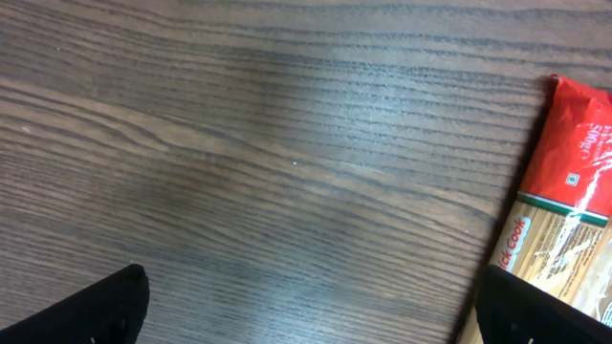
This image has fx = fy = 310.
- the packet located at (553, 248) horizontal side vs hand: Right
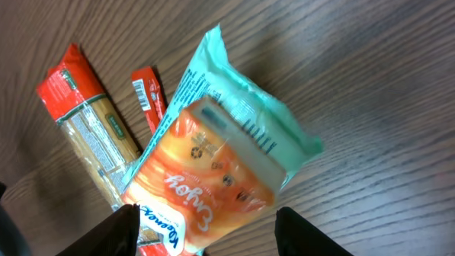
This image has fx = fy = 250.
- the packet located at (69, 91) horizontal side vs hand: Left
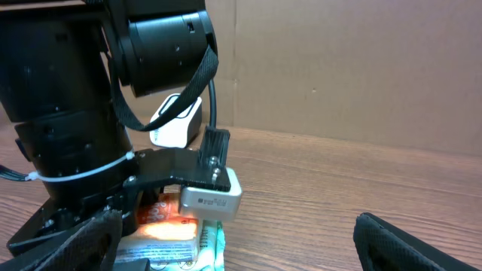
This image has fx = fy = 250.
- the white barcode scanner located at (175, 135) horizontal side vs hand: Left
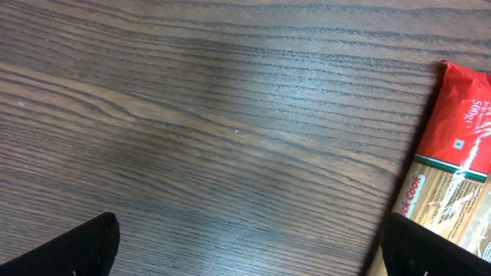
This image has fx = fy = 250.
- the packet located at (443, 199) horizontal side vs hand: Right
